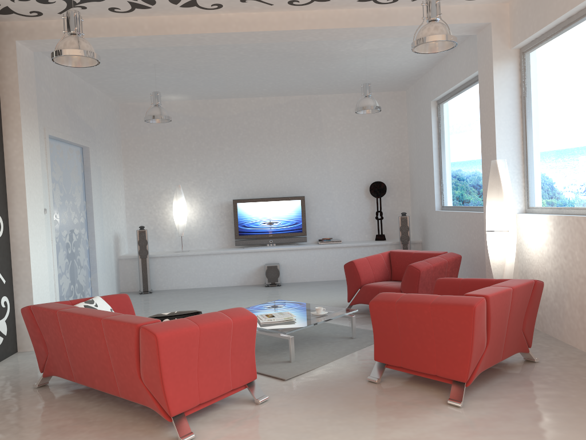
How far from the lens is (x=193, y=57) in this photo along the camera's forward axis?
692 centimetres

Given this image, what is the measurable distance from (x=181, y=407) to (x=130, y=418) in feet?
1.83

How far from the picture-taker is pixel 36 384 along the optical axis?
4263 millimetres

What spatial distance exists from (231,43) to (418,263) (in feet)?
10.8

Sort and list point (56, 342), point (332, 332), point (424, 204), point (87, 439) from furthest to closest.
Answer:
point (424, 204) → point (332, 332) → point (56, 342) → point (87, 439)

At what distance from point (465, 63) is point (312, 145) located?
142 inches

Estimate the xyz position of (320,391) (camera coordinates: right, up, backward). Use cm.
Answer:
(21, -131, -387)

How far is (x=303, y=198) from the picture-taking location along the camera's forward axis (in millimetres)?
9575

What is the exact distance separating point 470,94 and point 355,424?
529 cm

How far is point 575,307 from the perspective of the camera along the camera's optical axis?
4593mm

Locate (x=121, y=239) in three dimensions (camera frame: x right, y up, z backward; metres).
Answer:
(-3.16, -0.35, -9.32)

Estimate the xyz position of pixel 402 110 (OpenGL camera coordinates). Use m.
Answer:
(2.13, 2.11, -9.84)

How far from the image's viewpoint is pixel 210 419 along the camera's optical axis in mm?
3465

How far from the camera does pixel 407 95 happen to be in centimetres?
976

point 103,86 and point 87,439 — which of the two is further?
point 103,86

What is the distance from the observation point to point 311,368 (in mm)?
4396

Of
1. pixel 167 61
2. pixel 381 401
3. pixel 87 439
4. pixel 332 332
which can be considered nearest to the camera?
pixel 87 439

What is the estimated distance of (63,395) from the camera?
4.07 m

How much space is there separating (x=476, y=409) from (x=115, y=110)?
8.21 metres

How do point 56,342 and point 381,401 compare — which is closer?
point 381,401

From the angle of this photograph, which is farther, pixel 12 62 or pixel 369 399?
pixel 12 62

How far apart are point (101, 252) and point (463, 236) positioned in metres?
5.63

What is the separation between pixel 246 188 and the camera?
32.1 ft
